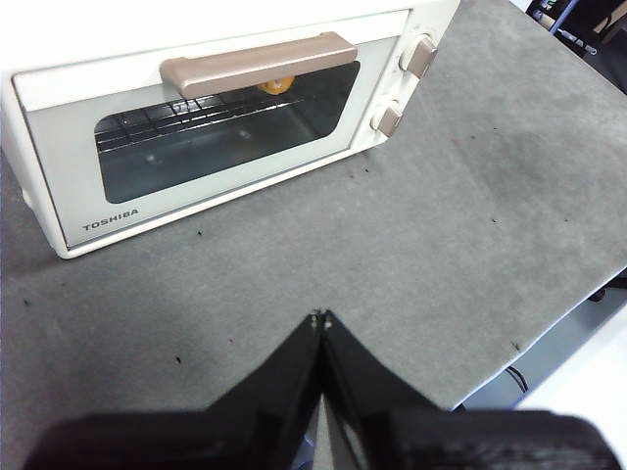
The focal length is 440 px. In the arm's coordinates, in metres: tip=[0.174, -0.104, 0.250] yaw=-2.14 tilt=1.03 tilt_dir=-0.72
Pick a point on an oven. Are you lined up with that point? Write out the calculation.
Oven: at (68, 230)
Where the gripper would land, going straight down: below the image
Offset right in the image ≈ -0.145 m
Offset up in the image ≈ 0.149 m
Image right, in the arm's axes = (cos(yaw), sin(yaw)) = (cos(-2.14), sin(-2.14)) = (-0.539, -0.842)
Image up, in the arm's axes = (-sin(yaw), cos(yaw)) = (0.842, -0.539)
Move = offset right * image right + offset up * image up = -0.145 * (-0.539, -0.842) + 0.149 * (0.842, -0.539) = (0.204, 0.042) m
Target = tip + move = (0.174, -0.104) + (0.204, 0.042) = (0.378, -0.062) m
Distance to move = sqrt(0.204^2 + 0.042^2) = 0.208 m
Lined up (within 0.02 m)? 0.208 >= 0.02, so no
